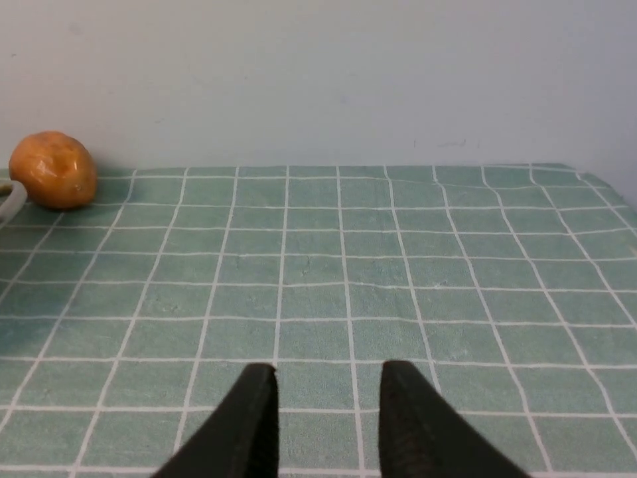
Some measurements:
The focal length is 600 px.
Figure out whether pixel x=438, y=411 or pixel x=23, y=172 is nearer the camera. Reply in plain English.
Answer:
Pixel x=438, y=411 is closer to the camera.
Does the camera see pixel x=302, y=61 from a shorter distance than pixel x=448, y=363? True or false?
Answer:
false
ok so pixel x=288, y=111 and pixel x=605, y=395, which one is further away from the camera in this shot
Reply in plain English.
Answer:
Pixel x=288, y=111 sits farther back.
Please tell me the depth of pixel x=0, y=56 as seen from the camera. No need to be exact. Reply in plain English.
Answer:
Close to 535 mm.
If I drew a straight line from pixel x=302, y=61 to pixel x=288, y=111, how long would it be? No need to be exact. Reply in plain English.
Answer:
About 51 mm.
